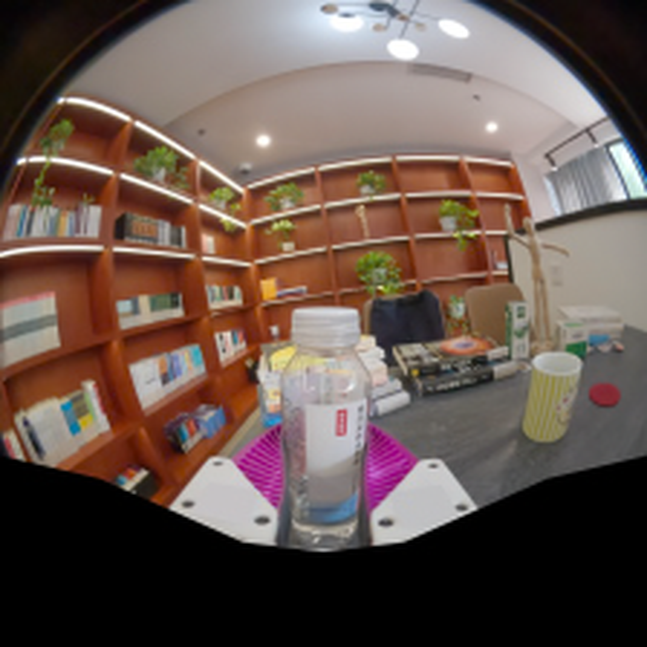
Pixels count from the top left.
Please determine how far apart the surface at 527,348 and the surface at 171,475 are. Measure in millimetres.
1661
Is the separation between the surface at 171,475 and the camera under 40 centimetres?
No.
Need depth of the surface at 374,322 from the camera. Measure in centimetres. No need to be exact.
109
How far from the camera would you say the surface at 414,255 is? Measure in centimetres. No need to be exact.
221
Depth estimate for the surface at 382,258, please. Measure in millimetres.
2226
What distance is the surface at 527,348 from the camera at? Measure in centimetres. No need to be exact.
43
